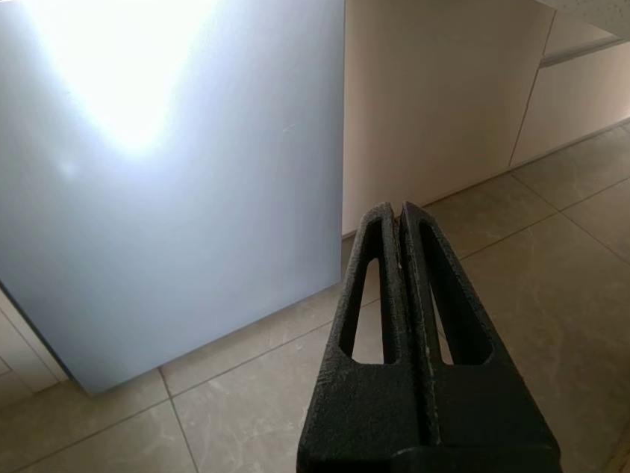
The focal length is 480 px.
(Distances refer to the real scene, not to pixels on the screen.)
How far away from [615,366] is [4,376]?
1296mm

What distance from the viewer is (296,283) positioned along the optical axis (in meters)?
1.140

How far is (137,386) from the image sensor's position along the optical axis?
42.86 inches

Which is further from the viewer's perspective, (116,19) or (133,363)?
(133,363)

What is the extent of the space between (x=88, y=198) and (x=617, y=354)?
1140mm

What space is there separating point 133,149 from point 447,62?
68.6cm

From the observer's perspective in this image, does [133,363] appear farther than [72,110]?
Yes

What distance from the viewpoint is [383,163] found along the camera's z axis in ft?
3.820

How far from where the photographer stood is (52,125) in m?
0.675

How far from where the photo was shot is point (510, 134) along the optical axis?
133.7 cm

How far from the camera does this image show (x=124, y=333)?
0.979 m

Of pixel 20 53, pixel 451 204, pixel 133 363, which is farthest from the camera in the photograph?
pixel 451 204

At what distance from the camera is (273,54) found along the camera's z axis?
757 millimetres

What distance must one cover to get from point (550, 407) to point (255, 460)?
0.621 m

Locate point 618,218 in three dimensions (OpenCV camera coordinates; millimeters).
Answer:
(906, -55, 1389)

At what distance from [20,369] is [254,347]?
463 millimetres

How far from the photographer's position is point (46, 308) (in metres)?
0.858

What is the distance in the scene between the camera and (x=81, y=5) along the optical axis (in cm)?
60.4

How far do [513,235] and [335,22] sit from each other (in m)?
0.866

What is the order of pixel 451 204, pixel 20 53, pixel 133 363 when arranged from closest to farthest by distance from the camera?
pixel 20 53, pixel 133 363, pixel 451 204

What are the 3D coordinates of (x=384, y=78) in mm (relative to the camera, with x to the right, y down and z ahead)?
(144, -329, 999)

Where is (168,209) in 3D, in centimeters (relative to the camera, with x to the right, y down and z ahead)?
(-24.5, -4.7, 84.4)
